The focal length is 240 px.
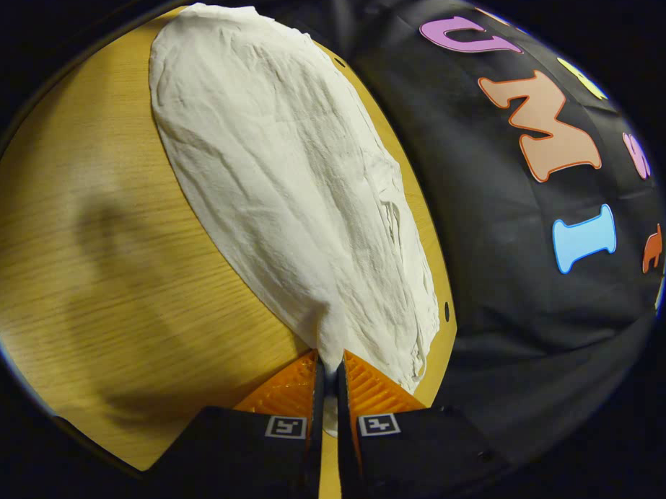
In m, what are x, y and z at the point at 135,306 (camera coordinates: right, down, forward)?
(-0.079, 0.025, 0.065)

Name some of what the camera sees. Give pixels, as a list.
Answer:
- wooden table [98, 278]

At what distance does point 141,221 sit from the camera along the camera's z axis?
0.243ft

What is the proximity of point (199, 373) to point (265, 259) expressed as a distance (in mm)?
74

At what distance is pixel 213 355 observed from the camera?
87 millimetres

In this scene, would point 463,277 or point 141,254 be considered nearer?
point 141,254

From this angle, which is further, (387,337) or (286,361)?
(387,337)

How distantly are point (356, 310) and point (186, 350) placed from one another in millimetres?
128

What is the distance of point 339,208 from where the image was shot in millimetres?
185

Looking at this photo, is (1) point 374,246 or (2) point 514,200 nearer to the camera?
(1) point 374,246

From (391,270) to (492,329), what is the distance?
685mm

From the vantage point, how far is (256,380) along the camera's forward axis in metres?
0.097

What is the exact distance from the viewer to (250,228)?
0.113m

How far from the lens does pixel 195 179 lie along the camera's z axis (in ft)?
0.313

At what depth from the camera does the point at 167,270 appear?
0.081 m

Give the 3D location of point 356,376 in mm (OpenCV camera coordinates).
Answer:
(13, 75, 103)

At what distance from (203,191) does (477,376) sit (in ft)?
3.175

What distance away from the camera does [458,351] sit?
690 millimetres
